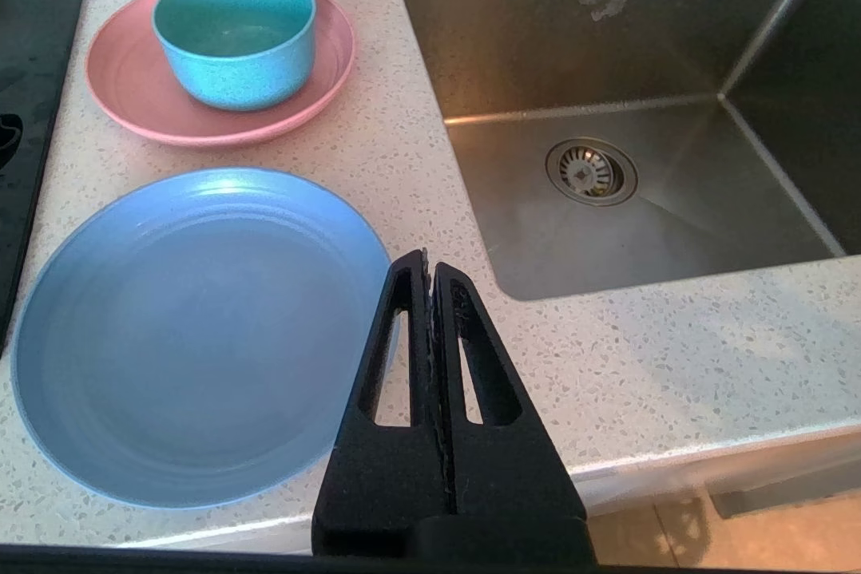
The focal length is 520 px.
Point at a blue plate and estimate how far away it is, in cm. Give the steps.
Pixel: (200, 305)
Endpoints: (137, 504), (244, 167)
Span in pixels = √((244 - 137)² + (504 - 167)²) = 354 px
Actual span ≈ 19.2 cm
Distance = focal length × actual span / span in pixels = 520 × 19.2 / 354 = 28.2 cm
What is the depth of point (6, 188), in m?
0.336
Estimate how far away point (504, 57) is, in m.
0.625
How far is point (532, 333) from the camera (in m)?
0.294
